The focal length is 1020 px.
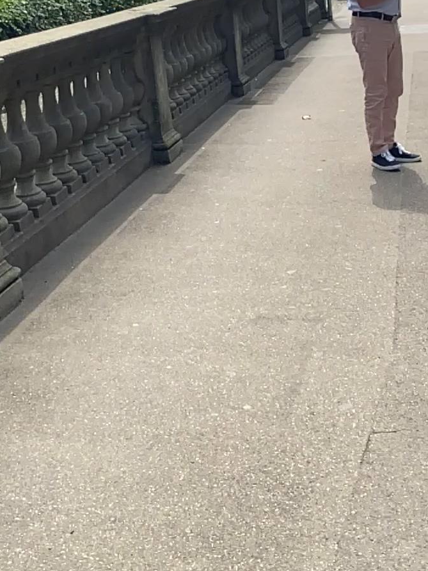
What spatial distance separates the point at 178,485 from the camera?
292 centimetres

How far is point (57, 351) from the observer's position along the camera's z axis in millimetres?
3875

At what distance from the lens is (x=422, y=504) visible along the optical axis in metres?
2.77

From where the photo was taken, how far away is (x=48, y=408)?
3415 millimetres

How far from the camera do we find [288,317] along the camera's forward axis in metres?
4.12

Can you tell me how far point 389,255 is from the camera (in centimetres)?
480

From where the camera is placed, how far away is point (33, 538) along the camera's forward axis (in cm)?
269
